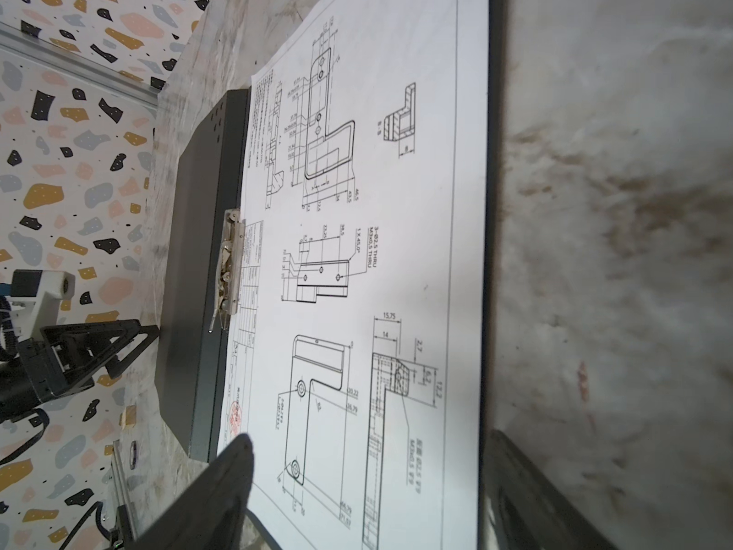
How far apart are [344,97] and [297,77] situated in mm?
64

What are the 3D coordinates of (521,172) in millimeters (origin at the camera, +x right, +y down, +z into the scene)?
(49, -31, 97)

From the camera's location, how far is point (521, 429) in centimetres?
9.1

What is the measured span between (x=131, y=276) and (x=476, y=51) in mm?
821

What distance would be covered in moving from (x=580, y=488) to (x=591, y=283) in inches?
1.97

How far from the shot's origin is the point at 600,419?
77 millimetres

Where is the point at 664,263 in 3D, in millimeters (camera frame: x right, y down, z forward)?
(70, -3, 71)

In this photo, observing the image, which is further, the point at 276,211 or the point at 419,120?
the point at 276,211

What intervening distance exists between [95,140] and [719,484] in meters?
0.921

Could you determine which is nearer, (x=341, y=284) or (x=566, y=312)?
(x=566, y=312)

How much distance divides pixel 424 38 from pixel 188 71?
50.0 centimetres

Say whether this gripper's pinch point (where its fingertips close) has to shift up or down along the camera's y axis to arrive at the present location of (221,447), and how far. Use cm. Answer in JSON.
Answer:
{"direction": "down", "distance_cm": 7.6}

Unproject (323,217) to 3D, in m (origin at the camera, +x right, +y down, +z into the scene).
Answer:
(-0.023, -0.029, 0.167)

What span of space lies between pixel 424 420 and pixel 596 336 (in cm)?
6.0

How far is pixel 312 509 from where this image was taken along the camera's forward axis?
0.153 metres

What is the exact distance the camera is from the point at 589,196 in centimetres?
8.3

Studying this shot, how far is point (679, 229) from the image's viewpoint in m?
0.070

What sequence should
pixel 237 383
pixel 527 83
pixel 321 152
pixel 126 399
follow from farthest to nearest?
pixel 126 399 → pixel 237 383 → pixel 321 152 → pixel 527 83

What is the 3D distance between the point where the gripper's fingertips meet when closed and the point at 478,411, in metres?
0.037

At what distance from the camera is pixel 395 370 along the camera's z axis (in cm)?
12.2

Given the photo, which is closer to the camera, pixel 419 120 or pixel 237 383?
pixel 419 120

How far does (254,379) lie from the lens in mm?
210

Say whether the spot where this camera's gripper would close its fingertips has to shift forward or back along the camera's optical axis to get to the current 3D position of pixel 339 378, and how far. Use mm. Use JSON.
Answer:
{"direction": "forward", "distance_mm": 51}

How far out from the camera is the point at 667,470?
6.8cm

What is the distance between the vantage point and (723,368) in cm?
6.4

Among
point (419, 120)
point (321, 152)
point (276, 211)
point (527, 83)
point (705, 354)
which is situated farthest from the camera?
point (276, 211)

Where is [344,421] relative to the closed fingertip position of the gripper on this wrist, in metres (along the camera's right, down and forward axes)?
(-0.010, 0.013, 0.046)
